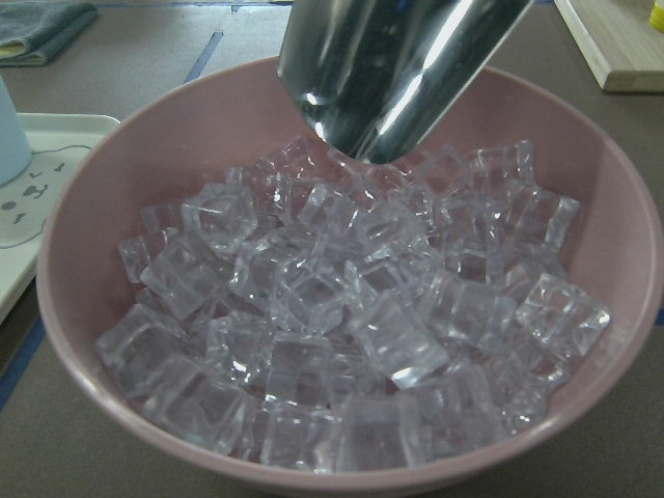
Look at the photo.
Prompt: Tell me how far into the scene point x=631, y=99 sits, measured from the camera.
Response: 36.8cm.

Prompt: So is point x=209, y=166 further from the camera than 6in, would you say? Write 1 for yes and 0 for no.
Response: 1

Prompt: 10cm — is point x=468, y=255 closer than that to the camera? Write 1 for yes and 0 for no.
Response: 0

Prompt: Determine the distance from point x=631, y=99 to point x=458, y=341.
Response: ~31.1cm

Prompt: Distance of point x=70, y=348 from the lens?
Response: Roughly 13.1cm.

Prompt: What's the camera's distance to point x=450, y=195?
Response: Depth: 22.4cm.

